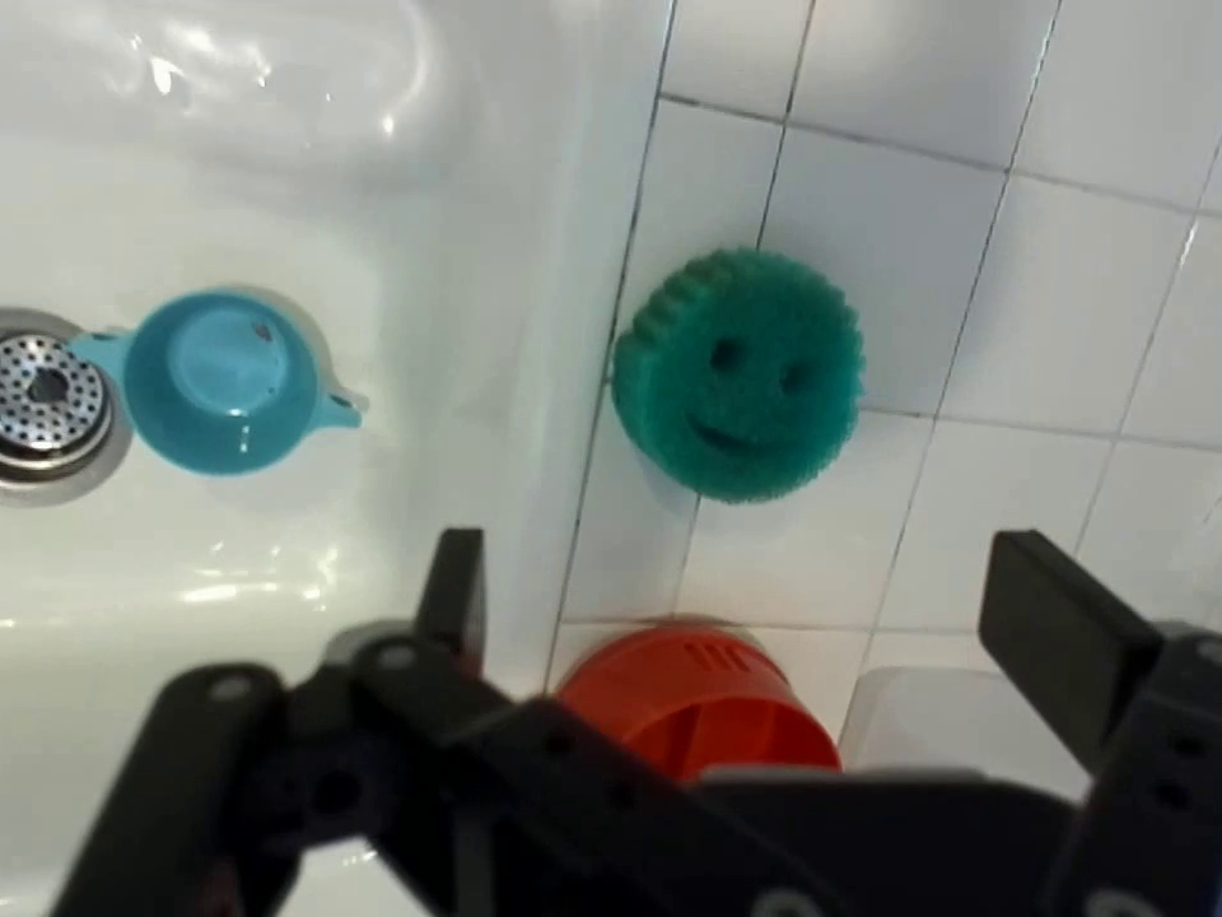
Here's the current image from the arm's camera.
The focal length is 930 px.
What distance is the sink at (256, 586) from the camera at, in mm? 578 millimetres
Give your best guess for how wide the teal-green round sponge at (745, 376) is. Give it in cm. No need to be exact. 10 centimetres
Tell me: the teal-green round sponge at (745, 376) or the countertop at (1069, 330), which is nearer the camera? The teal-green round sponge
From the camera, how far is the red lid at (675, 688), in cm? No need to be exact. 37 centimetres
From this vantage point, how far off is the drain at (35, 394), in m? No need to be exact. 0.51 metres
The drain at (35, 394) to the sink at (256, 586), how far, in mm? 165 millimetres
